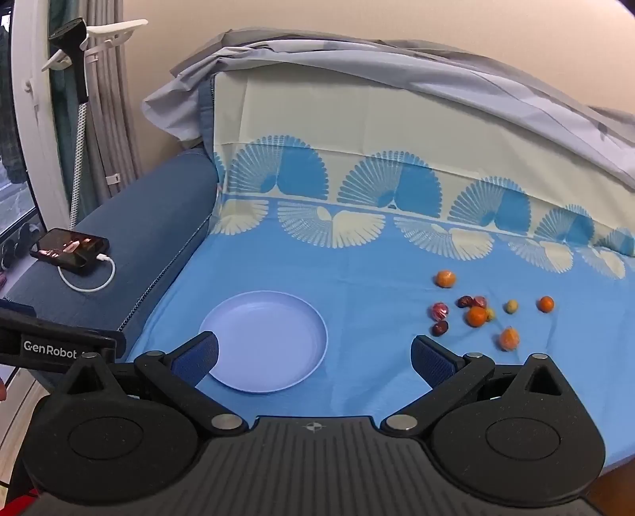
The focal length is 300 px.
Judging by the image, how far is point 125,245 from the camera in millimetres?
426

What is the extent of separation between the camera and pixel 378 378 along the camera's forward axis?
1.320ft

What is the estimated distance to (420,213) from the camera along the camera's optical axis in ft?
2.47

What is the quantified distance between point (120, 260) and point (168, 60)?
0.81 m

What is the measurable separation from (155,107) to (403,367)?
2.839ft

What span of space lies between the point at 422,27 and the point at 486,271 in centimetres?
70.8

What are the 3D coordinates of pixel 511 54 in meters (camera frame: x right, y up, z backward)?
(0.603, 0.652, -0.585)

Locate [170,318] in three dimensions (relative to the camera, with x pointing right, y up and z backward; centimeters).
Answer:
(-25.6, -9.1, -47.4)

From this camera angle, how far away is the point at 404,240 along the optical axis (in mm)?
688

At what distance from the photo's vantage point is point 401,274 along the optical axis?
0.60m

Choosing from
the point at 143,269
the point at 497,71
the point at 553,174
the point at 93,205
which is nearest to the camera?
the point at 143,269

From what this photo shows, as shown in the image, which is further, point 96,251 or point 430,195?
point 430,195

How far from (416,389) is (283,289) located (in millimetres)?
302

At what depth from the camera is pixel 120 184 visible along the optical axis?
0.80 metres

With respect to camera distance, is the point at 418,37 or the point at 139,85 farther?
the point at 139,85

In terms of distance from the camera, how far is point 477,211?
2.379 feet

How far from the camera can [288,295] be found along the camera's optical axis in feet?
1.67
